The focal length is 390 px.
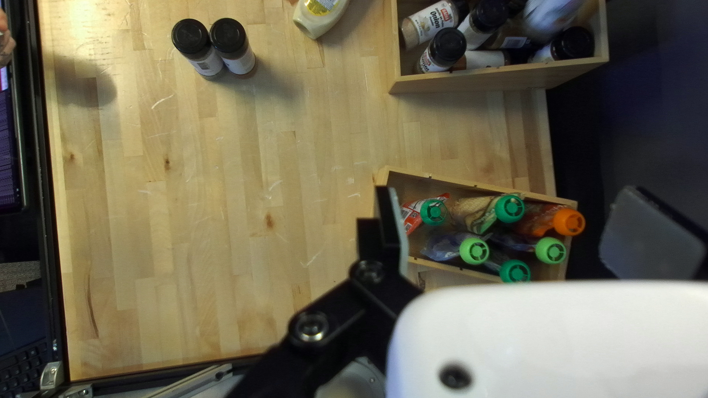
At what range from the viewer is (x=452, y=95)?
0.617 meters

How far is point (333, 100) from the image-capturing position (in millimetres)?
601

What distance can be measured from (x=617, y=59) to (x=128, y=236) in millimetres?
861

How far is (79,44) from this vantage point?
0.571 m

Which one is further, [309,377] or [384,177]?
[384,177]

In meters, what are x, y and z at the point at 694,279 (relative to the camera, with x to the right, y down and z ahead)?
(0.102, 0.025, 0.113)

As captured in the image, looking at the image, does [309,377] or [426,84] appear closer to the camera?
[309,377]

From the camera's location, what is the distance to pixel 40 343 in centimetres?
56.3

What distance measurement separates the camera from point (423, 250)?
0.600 m

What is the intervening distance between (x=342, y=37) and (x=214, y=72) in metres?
0.201

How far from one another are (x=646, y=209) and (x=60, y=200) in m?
0.676

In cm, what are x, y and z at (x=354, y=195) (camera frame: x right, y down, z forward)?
(1.3, 0.4, 60.1)

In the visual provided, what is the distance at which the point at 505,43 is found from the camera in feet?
1.858

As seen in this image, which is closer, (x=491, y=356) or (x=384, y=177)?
(x=491, y=356)

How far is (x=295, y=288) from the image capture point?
0.591 metres

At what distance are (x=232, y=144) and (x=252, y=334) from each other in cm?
29.0

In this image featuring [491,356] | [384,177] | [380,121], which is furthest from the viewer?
[380,121]

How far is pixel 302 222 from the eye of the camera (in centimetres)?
59.4

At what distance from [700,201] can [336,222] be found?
531 millimetres

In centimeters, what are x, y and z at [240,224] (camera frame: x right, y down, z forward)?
(-16.0, 4.7, 58.6)

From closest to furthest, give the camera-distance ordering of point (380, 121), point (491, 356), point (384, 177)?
point (491, 356) → point (384, 177) → point (380, 121)

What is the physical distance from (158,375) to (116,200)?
26.4 centimetres

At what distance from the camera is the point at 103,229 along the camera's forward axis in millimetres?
569
